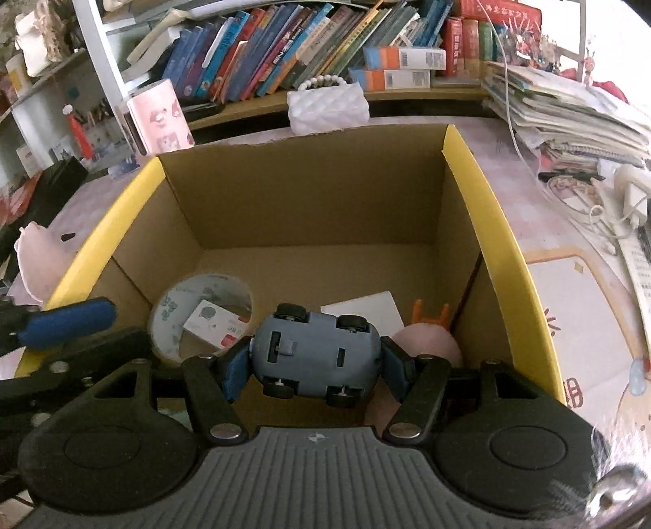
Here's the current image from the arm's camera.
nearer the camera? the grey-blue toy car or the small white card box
the grey-blue toy car

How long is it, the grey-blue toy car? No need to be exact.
6 cm

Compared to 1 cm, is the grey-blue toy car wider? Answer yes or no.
yes

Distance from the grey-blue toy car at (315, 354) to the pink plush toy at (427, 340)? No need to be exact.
6 cm

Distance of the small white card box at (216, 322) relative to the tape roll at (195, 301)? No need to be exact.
3 cm

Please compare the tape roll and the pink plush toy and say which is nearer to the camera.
the pink plush toy

